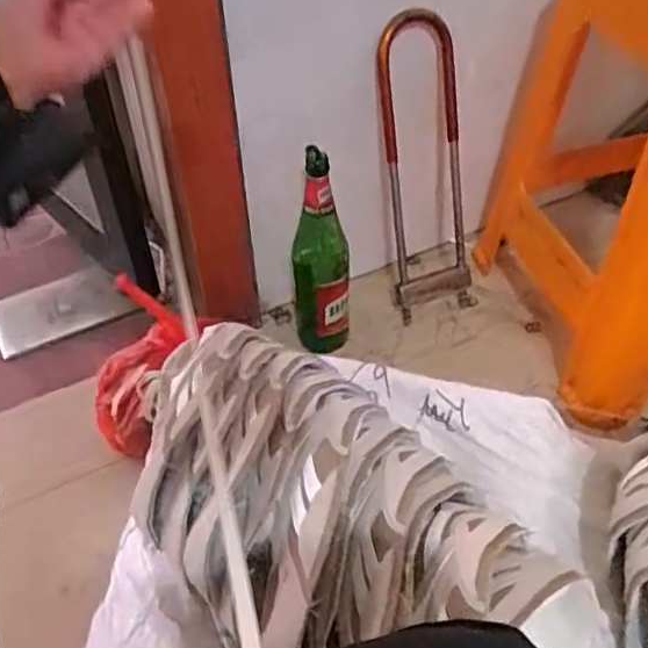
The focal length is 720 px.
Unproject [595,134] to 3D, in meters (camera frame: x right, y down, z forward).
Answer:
(0.404, -0.282, 1.087)

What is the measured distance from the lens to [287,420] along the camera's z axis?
0.604m

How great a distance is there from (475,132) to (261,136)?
0.360m

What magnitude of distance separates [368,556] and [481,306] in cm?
56.1

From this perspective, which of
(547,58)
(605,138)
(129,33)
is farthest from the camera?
(605,138)

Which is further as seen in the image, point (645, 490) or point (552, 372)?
point (552, 372)

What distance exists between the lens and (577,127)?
104.3 cm

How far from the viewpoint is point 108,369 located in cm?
86.2

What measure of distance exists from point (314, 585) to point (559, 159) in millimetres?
795

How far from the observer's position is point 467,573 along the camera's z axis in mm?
524

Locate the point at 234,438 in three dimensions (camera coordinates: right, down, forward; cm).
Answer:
(-7.5, 9.6, 60.2)

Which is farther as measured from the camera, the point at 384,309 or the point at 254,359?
the point at 384,309

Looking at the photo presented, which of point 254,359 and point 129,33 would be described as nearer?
point 129,33

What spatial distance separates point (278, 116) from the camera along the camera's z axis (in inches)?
39.53

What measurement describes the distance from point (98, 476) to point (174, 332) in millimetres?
183

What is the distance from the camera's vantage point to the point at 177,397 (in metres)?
0.678

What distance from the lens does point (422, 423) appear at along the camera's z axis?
731 millimetres

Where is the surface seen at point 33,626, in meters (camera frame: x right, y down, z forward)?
(-0.292, 0.304, 0.713)

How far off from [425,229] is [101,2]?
28.89 inches

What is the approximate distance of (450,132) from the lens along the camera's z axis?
3.514 ft

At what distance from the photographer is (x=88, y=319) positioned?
96.1 cm

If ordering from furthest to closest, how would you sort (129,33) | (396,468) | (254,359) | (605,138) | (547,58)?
(605,138)
(547,58)
(254,359)
(396,468)
(129,33)

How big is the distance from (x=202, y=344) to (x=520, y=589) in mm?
360
